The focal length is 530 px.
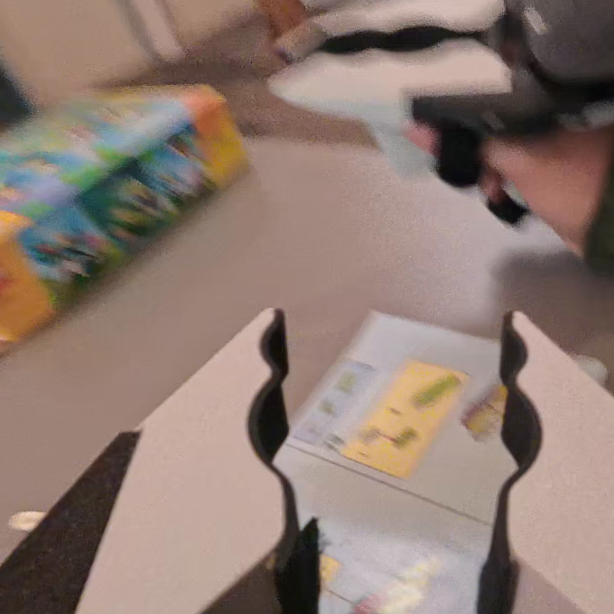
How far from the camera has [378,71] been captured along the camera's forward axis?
0.766 feet

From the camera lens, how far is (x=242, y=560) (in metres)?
0.069

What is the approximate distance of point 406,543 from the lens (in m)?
0.185

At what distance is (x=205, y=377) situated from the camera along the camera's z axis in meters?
0.109

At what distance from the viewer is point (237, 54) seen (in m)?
3.878

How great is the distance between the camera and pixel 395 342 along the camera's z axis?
11.12 inches

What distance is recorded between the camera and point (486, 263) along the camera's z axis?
1.010 ft
